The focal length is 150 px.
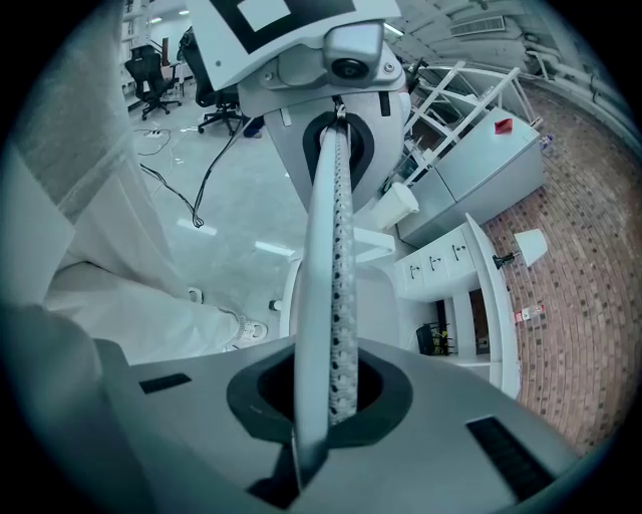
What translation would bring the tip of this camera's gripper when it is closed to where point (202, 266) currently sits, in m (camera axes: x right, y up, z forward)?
(-0.692, 0.008, 0.621)

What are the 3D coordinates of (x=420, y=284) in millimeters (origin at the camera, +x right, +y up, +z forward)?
(728, -196, 1014)

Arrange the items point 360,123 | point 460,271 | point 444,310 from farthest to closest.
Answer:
point 444,310 > point 460,271 > point 360,123

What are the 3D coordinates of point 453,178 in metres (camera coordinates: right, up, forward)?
(1.082, 0.671, 0.936)

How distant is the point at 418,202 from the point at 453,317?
3.884ft

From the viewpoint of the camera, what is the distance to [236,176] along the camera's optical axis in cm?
105.2

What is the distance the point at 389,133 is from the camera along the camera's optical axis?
0.252ft

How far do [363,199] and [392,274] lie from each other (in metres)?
1.296

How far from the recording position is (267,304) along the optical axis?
791 mm

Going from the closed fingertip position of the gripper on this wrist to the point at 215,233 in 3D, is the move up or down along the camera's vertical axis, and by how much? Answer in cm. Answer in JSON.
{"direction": "up", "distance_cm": 21.3}

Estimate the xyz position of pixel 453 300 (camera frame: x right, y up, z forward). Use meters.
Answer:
(1.122, -0.363, 1.041)

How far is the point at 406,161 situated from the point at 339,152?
2122 millimetres

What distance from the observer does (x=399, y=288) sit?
1203 mm

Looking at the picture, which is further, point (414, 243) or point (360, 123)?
point (414, 243)

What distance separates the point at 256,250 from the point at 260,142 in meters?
1.331

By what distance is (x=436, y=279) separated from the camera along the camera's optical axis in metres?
0.896

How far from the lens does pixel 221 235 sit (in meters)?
0.838

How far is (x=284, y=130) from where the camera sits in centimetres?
8.3

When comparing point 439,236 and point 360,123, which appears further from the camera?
point 439,236

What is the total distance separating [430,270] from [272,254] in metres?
1.103

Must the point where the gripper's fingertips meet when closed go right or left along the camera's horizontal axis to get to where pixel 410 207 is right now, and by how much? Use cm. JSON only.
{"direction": "right", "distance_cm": 74.2}

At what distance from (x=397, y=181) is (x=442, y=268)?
127.5 cm

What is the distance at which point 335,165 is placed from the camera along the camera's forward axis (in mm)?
92

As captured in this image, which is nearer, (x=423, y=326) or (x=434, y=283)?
(x=434, y=283)

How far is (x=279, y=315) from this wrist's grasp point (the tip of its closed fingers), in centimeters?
77.6

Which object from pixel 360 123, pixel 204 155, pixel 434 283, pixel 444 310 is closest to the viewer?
pixel 360 123

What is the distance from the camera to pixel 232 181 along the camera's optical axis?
101.8cm
